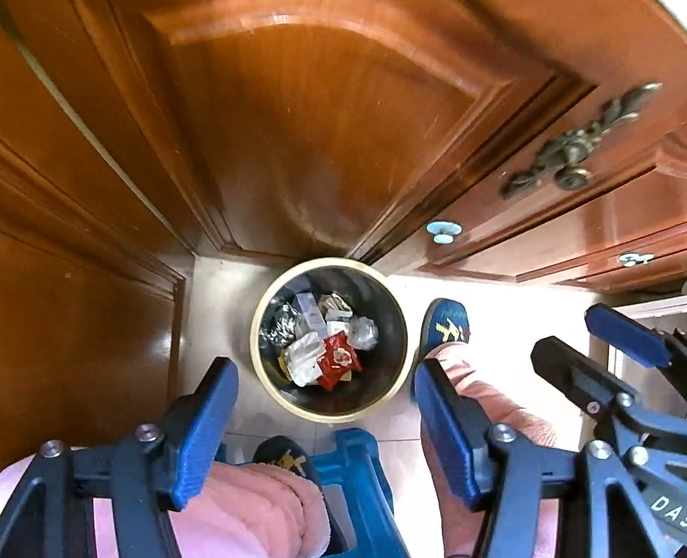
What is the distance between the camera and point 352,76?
15.2 centimetres

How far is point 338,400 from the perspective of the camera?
567 millimetres

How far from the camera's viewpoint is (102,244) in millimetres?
277

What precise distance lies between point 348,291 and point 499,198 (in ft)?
1.271

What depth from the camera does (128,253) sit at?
344mm

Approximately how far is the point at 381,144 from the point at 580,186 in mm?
131

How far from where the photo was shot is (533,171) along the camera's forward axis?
8.13 inches

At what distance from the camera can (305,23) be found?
0.386 ft

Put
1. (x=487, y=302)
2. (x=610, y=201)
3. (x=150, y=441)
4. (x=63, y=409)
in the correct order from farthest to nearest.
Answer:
(x=487, y=302)
(x=610, y=201)
(x=63, y=409)
(x=150, y=441)

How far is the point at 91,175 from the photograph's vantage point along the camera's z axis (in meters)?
0.226

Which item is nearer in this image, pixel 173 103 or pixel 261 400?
pixel 173 103

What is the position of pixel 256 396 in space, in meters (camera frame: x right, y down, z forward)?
(-0.178, 0.244, 0.688)

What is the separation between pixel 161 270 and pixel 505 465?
19.97 inches

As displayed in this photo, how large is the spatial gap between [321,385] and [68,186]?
1.755ft

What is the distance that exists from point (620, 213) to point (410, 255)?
0.296 meters

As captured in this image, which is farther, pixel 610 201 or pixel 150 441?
pixel 610 201

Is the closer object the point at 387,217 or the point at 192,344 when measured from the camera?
the point at 387,217

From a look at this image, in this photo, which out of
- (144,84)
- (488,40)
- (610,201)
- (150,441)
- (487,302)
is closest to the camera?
(150,441)

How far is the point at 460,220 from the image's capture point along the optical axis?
32.8 cm

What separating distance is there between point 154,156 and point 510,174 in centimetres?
27.9

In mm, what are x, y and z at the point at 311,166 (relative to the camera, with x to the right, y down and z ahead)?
(-24, -87, 261)

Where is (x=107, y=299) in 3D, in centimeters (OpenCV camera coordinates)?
(-24.4, 2.3, 30.6)

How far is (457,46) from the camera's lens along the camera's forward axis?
0.391 ft
